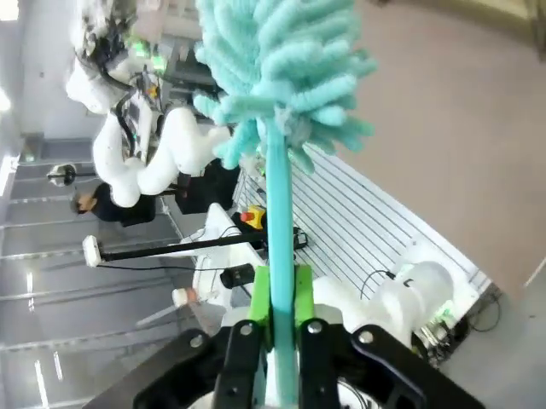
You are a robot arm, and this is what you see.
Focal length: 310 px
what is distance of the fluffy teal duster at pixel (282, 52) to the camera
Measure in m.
0.11 meters
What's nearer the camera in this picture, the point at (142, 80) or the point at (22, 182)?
The point at (142, 80)
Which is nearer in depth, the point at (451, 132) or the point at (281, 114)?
The point at (281, 114)
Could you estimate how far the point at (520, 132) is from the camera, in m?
0.41 meters
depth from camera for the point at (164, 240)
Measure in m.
3.99 meters
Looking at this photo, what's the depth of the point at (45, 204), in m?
3.60 meters
